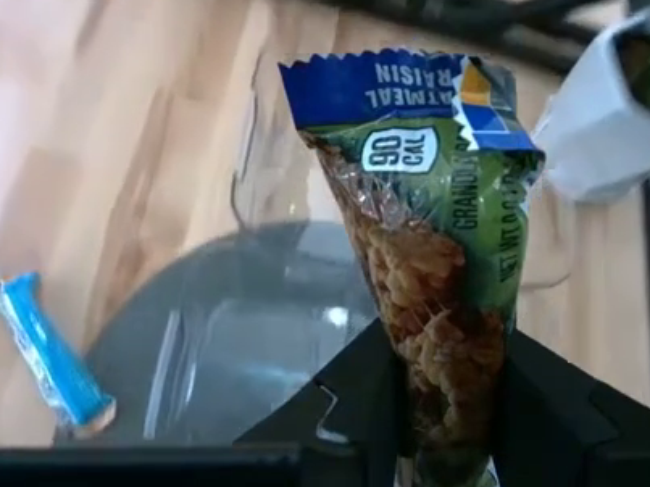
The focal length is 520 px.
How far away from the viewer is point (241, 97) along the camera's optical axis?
49.1 centimetres

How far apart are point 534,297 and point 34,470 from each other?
0.49 m

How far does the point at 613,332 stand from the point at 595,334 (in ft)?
0.07

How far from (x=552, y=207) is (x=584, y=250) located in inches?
2.17

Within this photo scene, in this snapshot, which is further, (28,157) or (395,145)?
(28,157)

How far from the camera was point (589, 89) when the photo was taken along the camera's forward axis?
0.43 m

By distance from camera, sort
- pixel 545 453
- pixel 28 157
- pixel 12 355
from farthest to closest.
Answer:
pixel 28 157, pixel 12 355, pixel 545 453

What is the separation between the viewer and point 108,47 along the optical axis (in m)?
0.48

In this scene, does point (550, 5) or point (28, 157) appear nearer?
point (28, 157)

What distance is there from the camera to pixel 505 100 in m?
0.08

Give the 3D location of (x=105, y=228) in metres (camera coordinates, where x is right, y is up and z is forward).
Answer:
(-0.170, 0.012, 0.433)

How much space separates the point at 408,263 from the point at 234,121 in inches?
16.97

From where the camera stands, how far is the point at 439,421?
0.276 feet

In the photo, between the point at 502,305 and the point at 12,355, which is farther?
the point at 12,355

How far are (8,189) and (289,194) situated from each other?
8.39 inches

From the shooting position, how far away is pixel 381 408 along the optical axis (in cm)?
6.6

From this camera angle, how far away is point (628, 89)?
415 mm

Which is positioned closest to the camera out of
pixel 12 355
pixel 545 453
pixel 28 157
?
pixel 545 453

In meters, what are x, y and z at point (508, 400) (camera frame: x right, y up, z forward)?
(0.028, -0.024, 0.076)

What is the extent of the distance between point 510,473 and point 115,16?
527 mm

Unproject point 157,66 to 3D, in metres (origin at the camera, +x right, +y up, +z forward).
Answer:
(-0.147, 0.157, 0.486)

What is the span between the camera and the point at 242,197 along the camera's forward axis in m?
0.46

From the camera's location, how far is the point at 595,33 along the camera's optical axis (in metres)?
0.58
